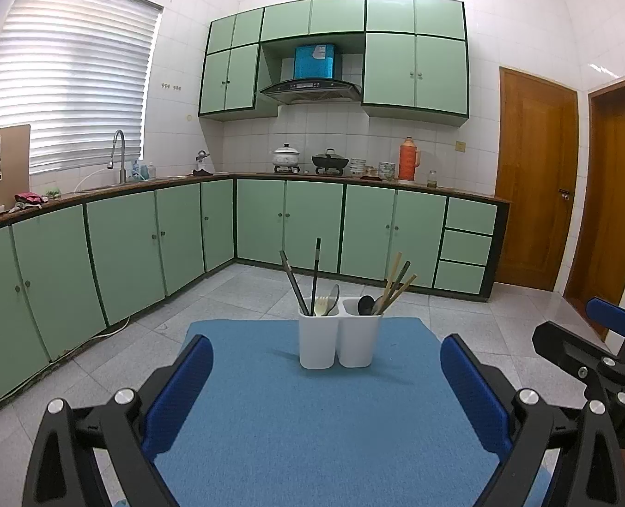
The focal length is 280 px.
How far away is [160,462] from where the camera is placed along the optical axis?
0.273 metres

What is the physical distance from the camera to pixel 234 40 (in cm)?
202.7

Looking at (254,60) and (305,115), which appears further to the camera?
(305,115)

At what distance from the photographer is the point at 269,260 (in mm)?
2408

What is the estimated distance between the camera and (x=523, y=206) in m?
2.037

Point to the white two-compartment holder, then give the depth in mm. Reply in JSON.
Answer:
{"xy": [343, 340], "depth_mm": 503}

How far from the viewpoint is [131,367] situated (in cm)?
108.1

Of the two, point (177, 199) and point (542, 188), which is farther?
point (542, 188)

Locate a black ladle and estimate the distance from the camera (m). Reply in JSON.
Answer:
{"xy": [364, 305], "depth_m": 0.534}

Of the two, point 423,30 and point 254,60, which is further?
point 254,60

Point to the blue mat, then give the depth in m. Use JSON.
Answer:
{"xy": [315, 443], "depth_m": 0.345}

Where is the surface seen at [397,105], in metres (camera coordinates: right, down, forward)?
(0.604, -1.082, 1.802)

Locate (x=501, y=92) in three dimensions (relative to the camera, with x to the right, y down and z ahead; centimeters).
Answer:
(165.9, -145.9, 180.9)

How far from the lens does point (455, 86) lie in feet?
5.255

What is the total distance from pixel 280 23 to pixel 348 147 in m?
1.355

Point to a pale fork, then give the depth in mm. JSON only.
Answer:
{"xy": [321, 305], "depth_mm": 534}

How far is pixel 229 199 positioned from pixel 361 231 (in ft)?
3.682

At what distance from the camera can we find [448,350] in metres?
0.101

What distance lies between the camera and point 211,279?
215.4 cm

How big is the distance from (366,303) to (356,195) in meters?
1.569

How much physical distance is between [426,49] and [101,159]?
2.471 meters
